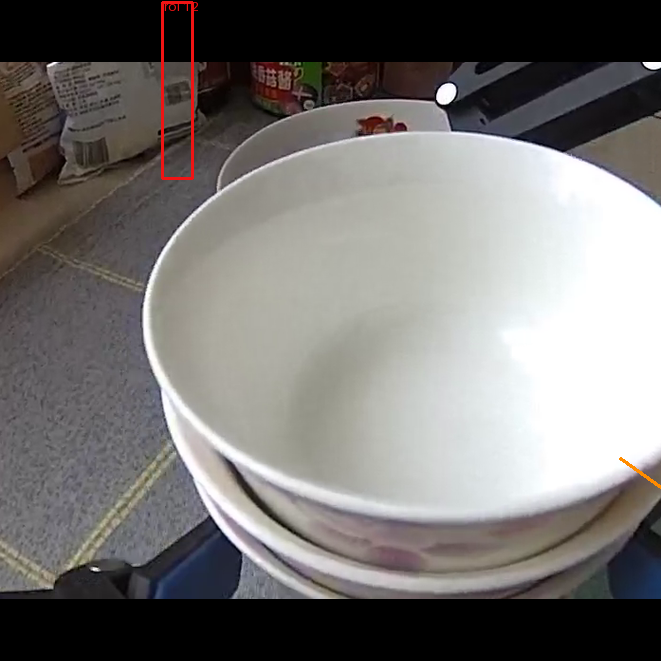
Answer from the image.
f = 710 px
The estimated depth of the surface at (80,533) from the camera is 24.1 cm.
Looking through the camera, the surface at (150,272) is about 35.9 cm away.
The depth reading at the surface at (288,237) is 16.2 cm.
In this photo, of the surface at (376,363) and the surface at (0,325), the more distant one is the surface at (0,325).
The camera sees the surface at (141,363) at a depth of 30.8 cm.
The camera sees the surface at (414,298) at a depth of 17.0 cm.
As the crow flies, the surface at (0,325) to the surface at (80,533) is 13.9 cm.
